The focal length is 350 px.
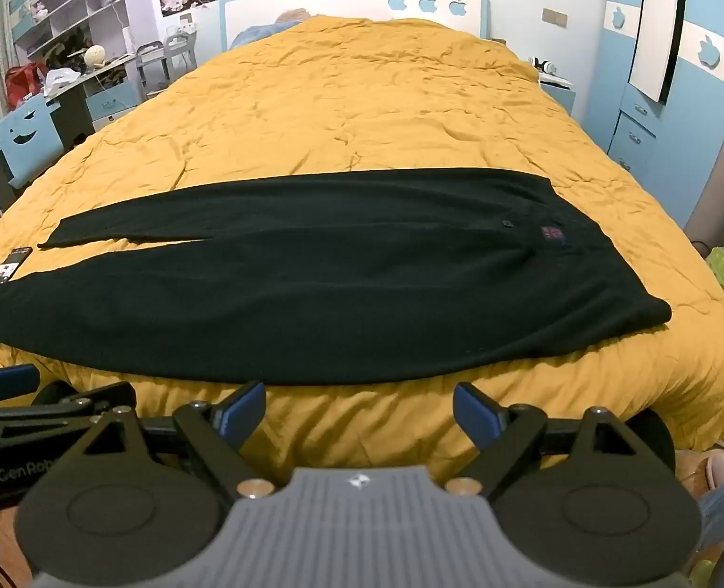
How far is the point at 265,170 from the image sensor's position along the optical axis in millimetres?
544

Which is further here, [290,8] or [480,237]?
[290,8]

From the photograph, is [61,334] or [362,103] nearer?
[61,334]

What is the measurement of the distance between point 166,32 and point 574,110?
105.41 inches

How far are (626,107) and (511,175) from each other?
5.680 ft

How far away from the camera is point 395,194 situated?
457mm

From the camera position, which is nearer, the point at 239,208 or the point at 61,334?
the point at 61,334

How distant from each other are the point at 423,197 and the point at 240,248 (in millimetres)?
241

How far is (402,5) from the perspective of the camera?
4.684 ft

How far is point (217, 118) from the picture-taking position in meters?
0.762

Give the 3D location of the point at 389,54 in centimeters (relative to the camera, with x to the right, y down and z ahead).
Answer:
(10.9, -94.2, 116.2)

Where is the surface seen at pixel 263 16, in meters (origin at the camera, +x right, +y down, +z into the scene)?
(-0.553, -1.572, 1.486)

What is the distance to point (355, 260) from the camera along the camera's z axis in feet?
1.127

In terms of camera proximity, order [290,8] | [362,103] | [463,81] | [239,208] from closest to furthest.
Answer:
1. [239,208]
2. [362,103]
3. [463,81]
4. [290,8]

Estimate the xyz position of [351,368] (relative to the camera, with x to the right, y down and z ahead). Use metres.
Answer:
(-0.008, 0.057, 0.270)

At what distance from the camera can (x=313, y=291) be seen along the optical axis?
1.014 ft

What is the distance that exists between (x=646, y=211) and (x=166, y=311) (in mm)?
707

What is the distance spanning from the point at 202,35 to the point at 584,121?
2482mm

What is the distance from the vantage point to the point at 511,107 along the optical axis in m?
0.807

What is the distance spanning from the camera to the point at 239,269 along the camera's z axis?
340mm

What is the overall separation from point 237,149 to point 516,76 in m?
1.178

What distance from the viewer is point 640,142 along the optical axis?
1300 millimetres

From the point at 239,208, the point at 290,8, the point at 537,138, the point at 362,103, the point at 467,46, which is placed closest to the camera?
the point at 239,208
